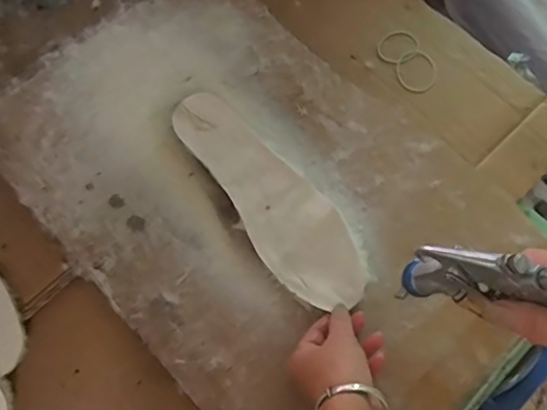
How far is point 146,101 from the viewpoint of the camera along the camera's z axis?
0.61 metres

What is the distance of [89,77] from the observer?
24.01 inches

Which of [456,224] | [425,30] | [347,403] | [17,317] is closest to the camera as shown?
[347,403]

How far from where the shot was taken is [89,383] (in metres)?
0.52

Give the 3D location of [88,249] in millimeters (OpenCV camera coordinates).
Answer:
(-185, 44, 550)

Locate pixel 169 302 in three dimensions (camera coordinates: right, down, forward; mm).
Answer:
(-102, 95, 538)

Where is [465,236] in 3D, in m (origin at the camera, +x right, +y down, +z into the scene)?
(0.199, 0.033, 0.572)

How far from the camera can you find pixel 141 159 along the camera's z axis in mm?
586

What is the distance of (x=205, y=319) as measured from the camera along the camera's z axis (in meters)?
0.54

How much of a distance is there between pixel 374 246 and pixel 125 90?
31.9cm

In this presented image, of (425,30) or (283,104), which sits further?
(425,30)

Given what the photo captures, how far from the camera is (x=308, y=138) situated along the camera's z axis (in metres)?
0.61

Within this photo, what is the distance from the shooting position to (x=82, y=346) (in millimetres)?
532

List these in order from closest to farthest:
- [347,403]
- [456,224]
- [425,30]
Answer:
[347,403], [456,224], [425,30]

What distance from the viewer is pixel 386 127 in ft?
2.00

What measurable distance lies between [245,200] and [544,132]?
358 millimetres

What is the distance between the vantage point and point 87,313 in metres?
0.54

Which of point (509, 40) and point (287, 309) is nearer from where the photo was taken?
point (287, 309)

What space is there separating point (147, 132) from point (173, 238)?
0.12 meters

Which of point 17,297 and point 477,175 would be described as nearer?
point 17,297

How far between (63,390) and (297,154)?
331 mm

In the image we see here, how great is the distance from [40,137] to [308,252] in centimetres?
30.9

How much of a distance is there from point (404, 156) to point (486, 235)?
0.390 ft
